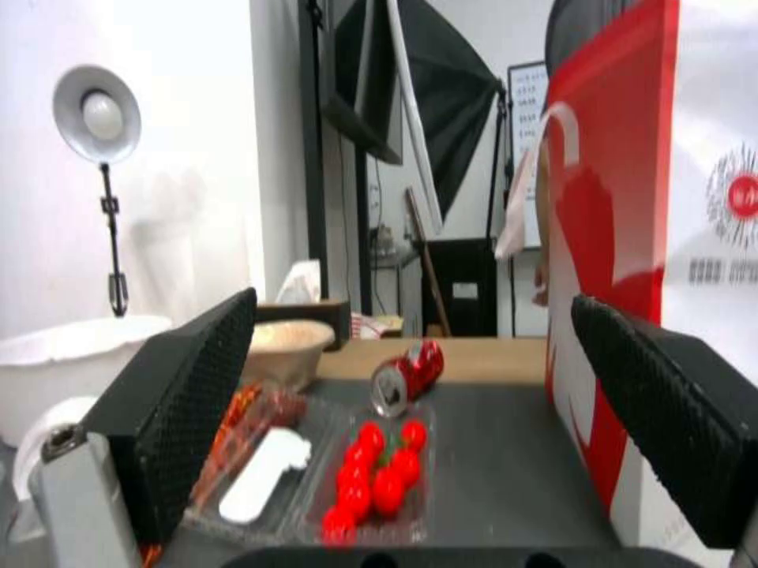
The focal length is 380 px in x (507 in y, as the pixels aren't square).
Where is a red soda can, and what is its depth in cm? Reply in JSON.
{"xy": [407, 375], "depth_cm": 51.4}
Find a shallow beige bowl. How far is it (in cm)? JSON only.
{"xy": [285, 352], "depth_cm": 54.5}
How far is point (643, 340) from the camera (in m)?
0.091
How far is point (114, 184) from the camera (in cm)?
99.9
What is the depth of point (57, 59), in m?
0.995
